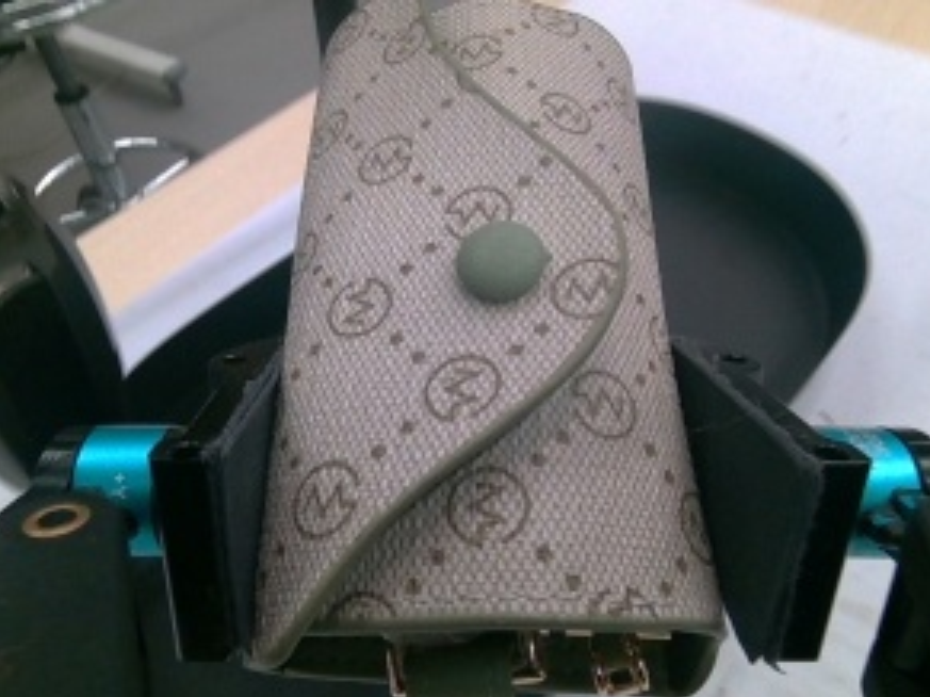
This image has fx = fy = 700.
To reach the beige patterned key pouch, which vertical direction in the picture must the grey snap button travel?
down
At a 0.021 m opening, is the grey snap button too wide for the gripper fingers?
No
